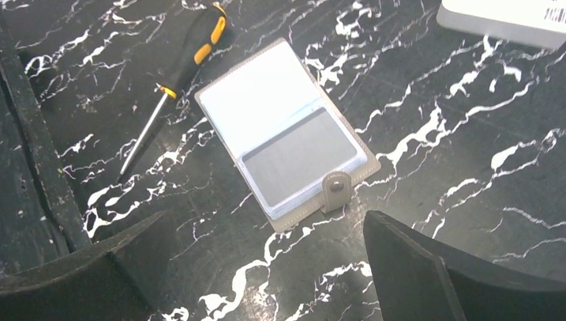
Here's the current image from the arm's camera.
Depth of the spot at (421, 290) from the viewer?
=> roughly 9.2 centimeters
Work out how far the spot at (215, 270) is from the camera's viewpoint.
=> roughly 28.5 centimeters
Please tell me the depth of the spot at (328, 258) as seen from the camera.
=> roughly 27.3 centimeters
camera distance: the spot at (431, 289) less than the spot at (492, 159)?
=> yes
Is the spot at (213, 36) less than 82 centimeters away from where the picture was taken?
=> yes
